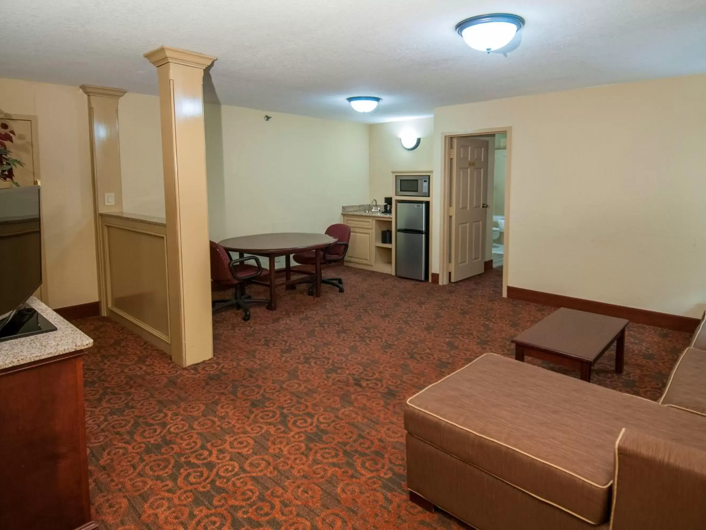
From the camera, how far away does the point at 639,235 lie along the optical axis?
4602mm

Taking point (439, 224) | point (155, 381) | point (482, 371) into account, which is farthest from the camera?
point (439, 224)

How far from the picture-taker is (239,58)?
358cm

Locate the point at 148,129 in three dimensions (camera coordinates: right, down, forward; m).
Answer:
(-2.18, -1.45, 5.19)

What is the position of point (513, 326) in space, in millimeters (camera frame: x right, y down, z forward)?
(1557, 595, 4592)

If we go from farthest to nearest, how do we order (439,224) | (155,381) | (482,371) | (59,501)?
(439,224)
(155,381)
(482,371)
(59,501)

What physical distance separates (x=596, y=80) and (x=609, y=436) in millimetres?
3763

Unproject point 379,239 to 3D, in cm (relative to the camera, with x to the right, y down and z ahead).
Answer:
(40, -38, 725)

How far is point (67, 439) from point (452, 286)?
507 centimetres

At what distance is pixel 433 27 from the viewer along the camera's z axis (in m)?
2.87

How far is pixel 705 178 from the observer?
164 inches

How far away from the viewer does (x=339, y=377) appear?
3473mm

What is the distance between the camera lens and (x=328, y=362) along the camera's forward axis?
377 centimetres

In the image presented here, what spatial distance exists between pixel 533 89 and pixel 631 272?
2094mm

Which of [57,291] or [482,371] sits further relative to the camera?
[57,291]

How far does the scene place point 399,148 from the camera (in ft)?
24.8

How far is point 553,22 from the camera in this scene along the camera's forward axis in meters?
2.77

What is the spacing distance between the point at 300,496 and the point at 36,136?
4.19 m

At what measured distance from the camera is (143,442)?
8.78 feet

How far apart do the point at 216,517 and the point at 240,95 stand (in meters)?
4.28

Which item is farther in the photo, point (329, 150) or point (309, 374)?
point (329, 150)

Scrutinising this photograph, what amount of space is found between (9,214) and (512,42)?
119 inches
